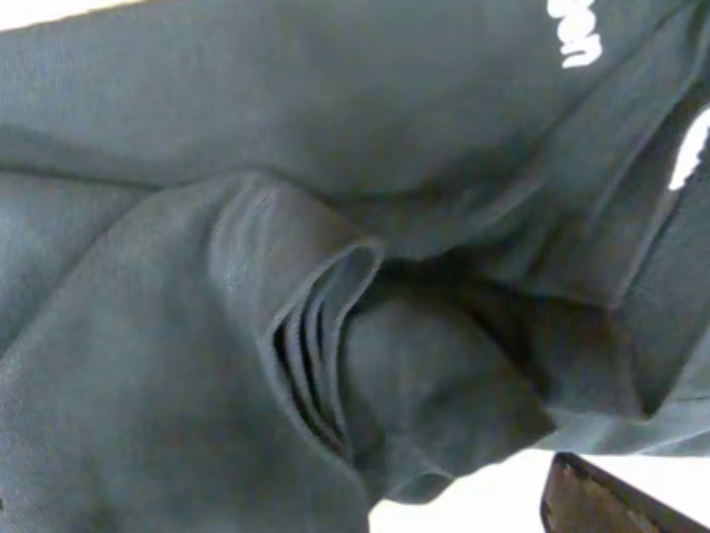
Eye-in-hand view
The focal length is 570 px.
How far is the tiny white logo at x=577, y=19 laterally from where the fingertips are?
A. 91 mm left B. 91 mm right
B.
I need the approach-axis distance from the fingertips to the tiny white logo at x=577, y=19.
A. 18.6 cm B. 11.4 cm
B.
